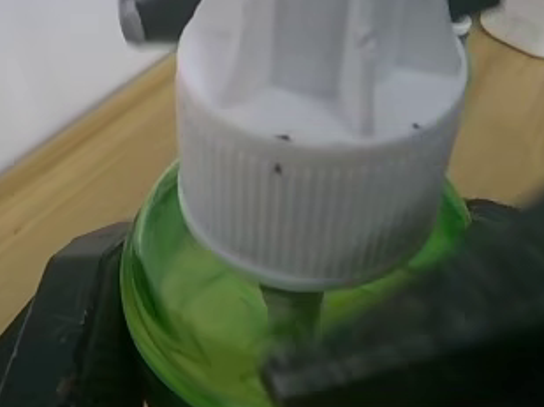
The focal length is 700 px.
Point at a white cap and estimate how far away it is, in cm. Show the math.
Pixel: (323, 60)
Edges: (185, 30), (453, 30)
Apparent span = 453 − 185 = 268 px
Actual span ≈ 2.3 cm
Distance = focal length × actual span / apparent span = 700 × 2.3 / 268 = 6.0 cm
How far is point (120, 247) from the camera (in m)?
0.081
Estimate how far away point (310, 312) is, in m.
0.067
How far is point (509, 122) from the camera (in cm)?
37.7
